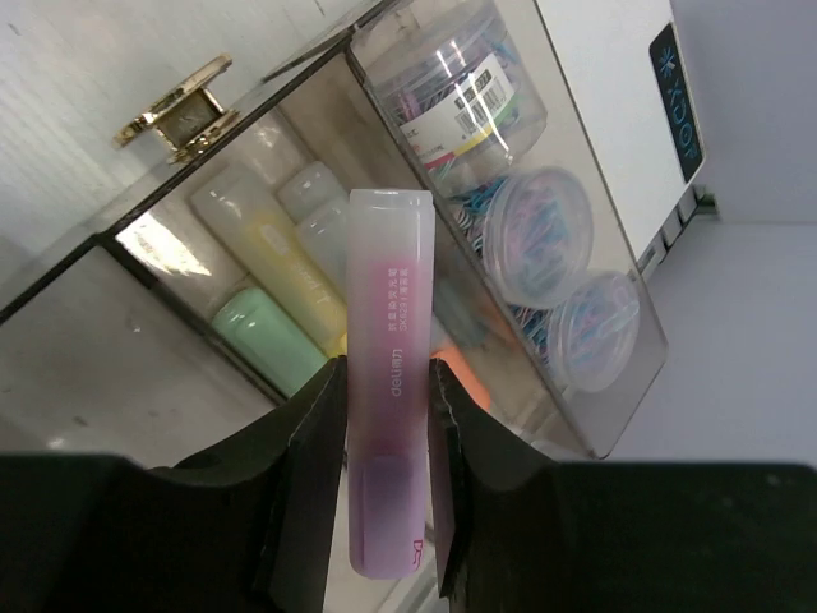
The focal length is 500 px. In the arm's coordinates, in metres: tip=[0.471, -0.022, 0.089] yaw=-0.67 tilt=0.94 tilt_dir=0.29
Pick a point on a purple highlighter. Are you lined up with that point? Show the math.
Purple highlighter: at (389, 423)
Spot straight below the gripper: (387, 369)
Offset right in the picture ≈ -0.005 m
Offset up in the picture ≈ -0.013 m
Picture right, in the arm's axes = (cos(yaw), sin(yaw)) = (cos(-0.67), sin(-0.67)) = (0.784, -0.621)
Picture up, in the arm's axes = (-sin(yaw), cos(yaw)) = (0.621, 0.784)
Move = offset right × picture right + offset up × picture up = -0.005 × (0.784, -0.621) + (-0.013) × (0.621, 0.784) = (-0.012, -0.007) m
New position = tip + move = (0.471, -0.022) + (-0.012, -0.007) = (0.459, -0.029) m
Distance to move = √((-0.012)² + (-0.007)²) = 0.014 m
Lined up (within 0.02 m)? 0.014 < 0.02, so yes
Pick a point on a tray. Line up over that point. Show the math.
Tray: at (617, 387)
Spot straight below the gripper: (387, 369)
Offset right in the picture ≈ 0.152 m
Offset up in the picture ≈ -0.038 m
Picture right, in the arm's axes = (cos(yaw), sin(yaw)) = (cos(-0.67), sin(-0.67)) = (0.784, -0.621)
Picture up, in the arm's axes = (-sin(yaw), cos(yaw)) = (0.621, 0.784)
Move = offset right × picture right + offset up × picture up = 0.152 × (0.784, -0.621) + (-0.038) × (0.621, 0.784) = (0.096, -0.124) m
New position = tip + move = (0.471, -0.022) + (0.096, -0.124) = (0.567, -0.146) m
Distance to move = √(0.096² + (-0.124)²) = 0.157 m
Lined up before moving (within 0.02 m)? 0.157 ≥ 0.02, so no
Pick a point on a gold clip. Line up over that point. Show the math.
Gold clip: at (180, 114)
Spot straight below the gripper: (387, 369)
Offset right in the picture ≈ -0.046 m
Offset up in the picture ≈ 0.071 m
Picture right, in the arm's axes = (cos(yaw), sin(yaw)) = (cos(-0.67), sin(-0.67)) = (0.784, -0.621)
Picture up, in the arm's axes = (-sin(yaw), cos(yaw)) = (0.621, 0.784)
Move = offset right × picture right + offset up × picture up = -0.046 × (0.784, -0.621) + 0.071 × (0.621, 0.784) = (0.008, 0.084) m
New position = tip + move = (0.471, -0.022) + (0.008, 0.084) = (0.479, 0.062) m
Distance to move = √(0.008² + 0.084²) = 0.084 m
Lined up before moving (within 0.02 m)? 0.084 ≥ 0.02, so no
